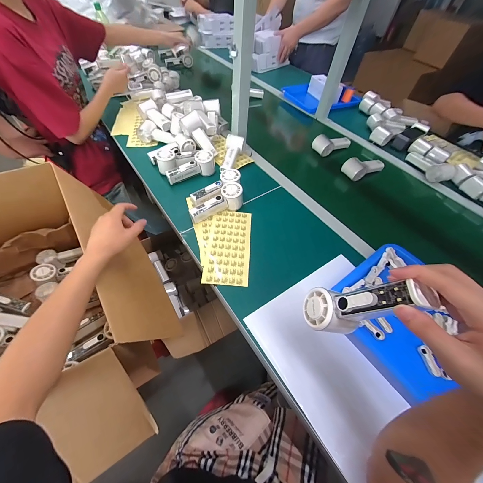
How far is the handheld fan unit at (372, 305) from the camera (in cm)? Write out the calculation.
Opposite edges: (303, 313), (440, 301)
Real size ≈ 17.0 cm
Size in pixels = √((440 - 303)² + (313 - 301)²) = 138 px
Focal length ≈ 220 px
Depth = focal length · real size / size in pixels = 220 · 17.0 / 138 = 27.1 cm
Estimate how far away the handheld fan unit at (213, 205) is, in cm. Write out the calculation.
Opposite edges: (189, 210), (242, 193)
Real size ≈ 15.3 cm
Size in pixels = √((242 - 189)² + (210 - 193)²) = 56 px
Depth = focal length · real size / size in pixels = 220 · 15.3 / 56 = 60.1 cm
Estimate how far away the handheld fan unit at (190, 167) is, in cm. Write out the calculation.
Opposite edges: (166, 172), (214, 160)
Real size ≈ 15.2 cm
Size in pixels = √((214 - 166)² + (172 - 160)²) = 49 px
Depth = focal length · real size / size in pixels = 220 · 15.2 / 49 = 68.2 cm
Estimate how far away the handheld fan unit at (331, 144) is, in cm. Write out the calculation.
Opposite edges: (311, 142), (349, 147)
Real size ≈ 13.9 cm
Size in pixels = √((349 - 311)² + (147 - 142)²) = 38 px
Depth = focal length · real size / size in pixels = 220 · 13.9 / 38 = 80.5 cm
